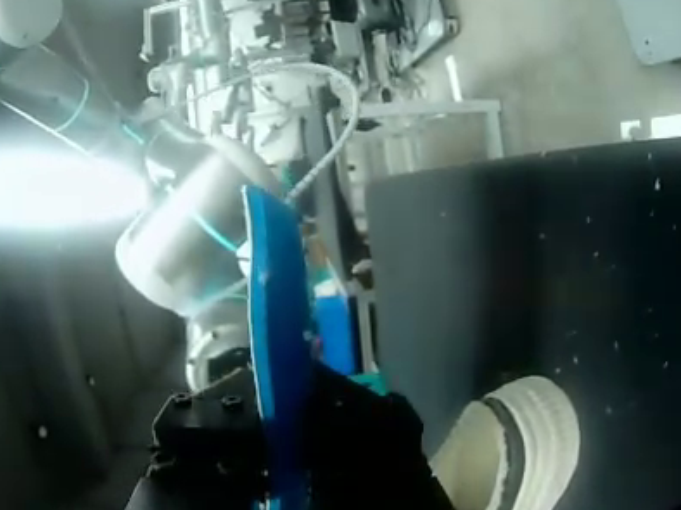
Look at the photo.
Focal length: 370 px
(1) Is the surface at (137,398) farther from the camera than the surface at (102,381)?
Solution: yes
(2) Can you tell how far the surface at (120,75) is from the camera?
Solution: 3.41 m
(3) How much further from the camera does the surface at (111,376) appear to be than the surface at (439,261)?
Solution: 2.91 m
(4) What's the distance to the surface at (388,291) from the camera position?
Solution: 0.60 m
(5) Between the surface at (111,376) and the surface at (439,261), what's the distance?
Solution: 4.10 m
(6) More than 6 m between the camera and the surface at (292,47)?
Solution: no
